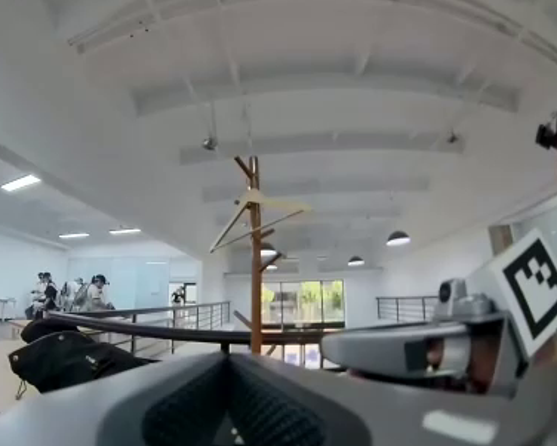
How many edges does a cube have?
A cube has twelve edges.
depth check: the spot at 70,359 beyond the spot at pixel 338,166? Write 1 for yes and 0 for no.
0
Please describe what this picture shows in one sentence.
A wide-angle gripper view shows a wooden coat stand with a hanger on it, inside a bright white room with railings, hanging lamps and a window at the far end.
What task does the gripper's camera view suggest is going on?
It seems to be handling clothes or hangers at a coat stand.
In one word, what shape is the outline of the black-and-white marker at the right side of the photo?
Square
